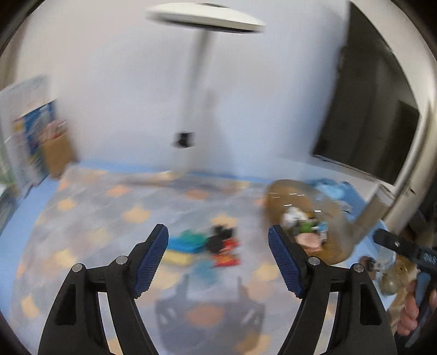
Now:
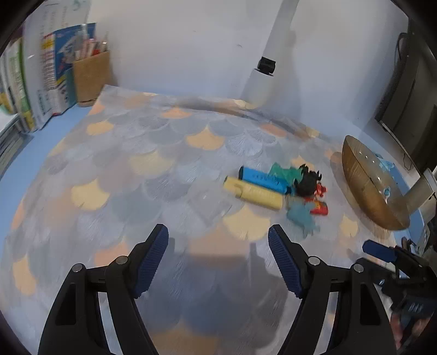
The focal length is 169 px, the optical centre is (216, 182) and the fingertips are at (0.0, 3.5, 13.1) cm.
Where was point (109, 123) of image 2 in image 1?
[72, 200]
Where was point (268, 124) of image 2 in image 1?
[191, 189]
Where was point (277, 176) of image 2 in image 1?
[187, 240]
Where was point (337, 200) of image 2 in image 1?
[256, 248]
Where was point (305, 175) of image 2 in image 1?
[216, 235]
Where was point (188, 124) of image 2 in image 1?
[127, 200]
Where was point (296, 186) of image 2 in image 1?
[207, 245]
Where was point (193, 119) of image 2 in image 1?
[131, 195]
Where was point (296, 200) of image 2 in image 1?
[205, 257]
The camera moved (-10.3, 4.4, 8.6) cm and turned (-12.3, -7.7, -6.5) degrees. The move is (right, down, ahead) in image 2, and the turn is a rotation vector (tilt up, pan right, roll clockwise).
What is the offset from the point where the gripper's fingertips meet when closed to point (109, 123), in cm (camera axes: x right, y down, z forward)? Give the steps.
Match in image 1: (72, 200)
Lens distortion: too large to triangulate
Depth ≈ 24.1 cm
Right of the camera ≈ -19.0 cm
Down from the camera ≈ -10.4 cm
Offset = (right, down, depth) - fingertips = (-19.0, -10.4, 24.1) - (0.0, 3.5, 13.1) = (-19.0, -13.9, 11.0) cm
Is that point where the fingertips would close? no
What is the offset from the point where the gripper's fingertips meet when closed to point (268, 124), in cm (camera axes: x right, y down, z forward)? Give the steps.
Match in image 1: (191, 189)
Lens distortion: too large to triangulate
Depth ≈ 31.0 cm
Right of the camera ≈ 10.2 cm
Down from the camera ≈ -11.6 cm
Offset = (right, down, depth) - fingertips = (10.2, -11.6, 31.0) - (0.0, 3.5, 13.1) = (10.2, -15.1, 17.9) cm
Is that point where the fingertips would close? no
